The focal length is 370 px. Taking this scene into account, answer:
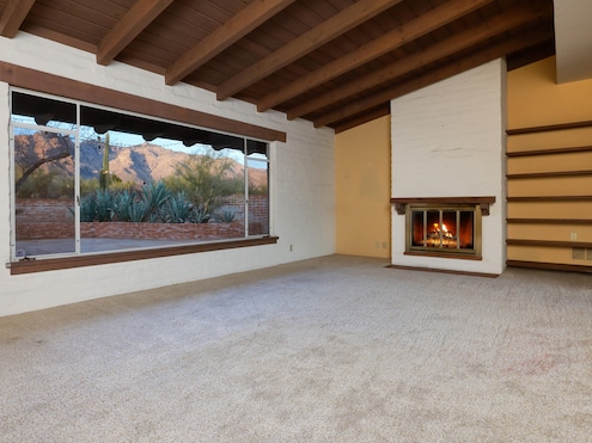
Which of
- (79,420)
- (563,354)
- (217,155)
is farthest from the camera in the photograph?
(217,155)

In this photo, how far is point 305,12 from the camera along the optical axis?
385 centimetres

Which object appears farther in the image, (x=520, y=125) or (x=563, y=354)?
(x=520, y=125)

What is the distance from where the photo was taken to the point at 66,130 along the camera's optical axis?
3.65 meters

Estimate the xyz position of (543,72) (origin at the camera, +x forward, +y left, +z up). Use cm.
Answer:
(580, -367, 224)

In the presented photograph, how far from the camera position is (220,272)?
208 inches

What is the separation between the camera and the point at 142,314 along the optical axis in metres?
3.34

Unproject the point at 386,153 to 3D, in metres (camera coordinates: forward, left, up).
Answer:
(7.09, -1.68, 1.28)

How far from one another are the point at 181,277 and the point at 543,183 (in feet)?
18.0

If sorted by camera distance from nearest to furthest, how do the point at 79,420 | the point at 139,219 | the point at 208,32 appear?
the point at 79,420 < the point at 208,32 < the point at 139,219

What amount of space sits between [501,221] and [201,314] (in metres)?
4.56

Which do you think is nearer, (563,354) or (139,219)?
(563,354)

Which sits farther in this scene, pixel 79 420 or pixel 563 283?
pixel 563 283

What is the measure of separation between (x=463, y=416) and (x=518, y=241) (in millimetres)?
4945

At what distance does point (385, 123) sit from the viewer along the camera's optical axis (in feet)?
23.3

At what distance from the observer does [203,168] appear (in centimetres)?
530

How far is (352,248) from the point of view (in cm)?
755

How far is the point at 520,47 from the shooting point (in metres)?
5.32

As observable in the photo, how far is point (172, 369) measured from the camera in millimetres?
2248

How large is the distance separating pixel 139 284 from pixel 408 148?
15.3ft

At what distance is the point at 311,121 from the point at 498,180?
3.27m

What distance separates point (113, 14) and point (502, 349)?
4255 millimetres

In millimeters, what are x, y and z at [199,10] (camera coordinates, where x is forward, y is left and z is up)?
(3466, 937, 2038)
